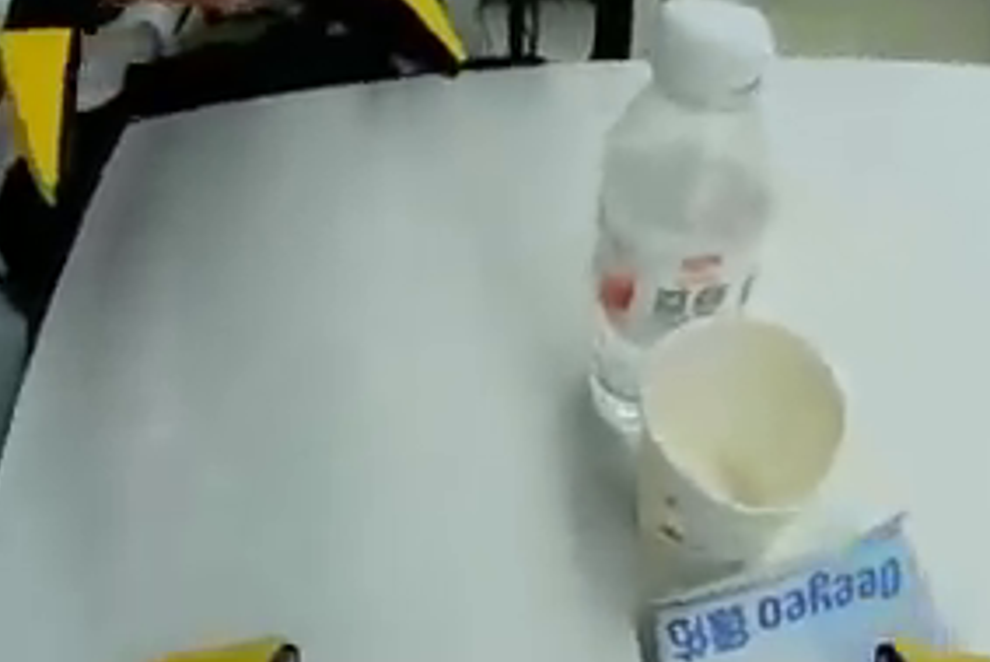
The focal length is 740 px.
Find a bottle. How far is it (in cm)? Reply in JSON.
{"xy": [676, 257], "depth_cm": 22.8}
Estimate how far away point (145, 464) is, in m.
0.286
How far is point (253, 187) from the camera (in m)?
0.418
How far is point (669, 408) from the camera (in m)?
0.257
